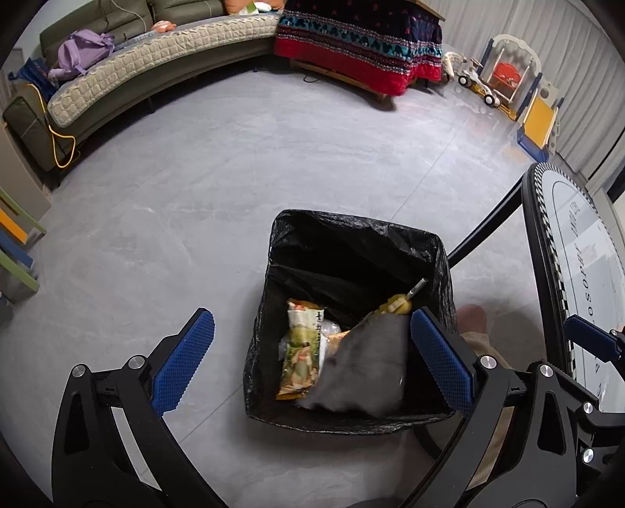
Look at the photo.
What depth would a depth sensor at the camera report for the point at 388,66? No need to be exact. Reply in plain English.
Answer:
90 centimeters.
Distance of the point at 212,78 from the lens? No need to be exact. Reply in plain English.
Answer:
Around 115 centimeters.
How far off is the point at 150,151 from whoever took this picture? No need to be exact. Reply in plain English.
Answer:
I'd say 77 centimeters.
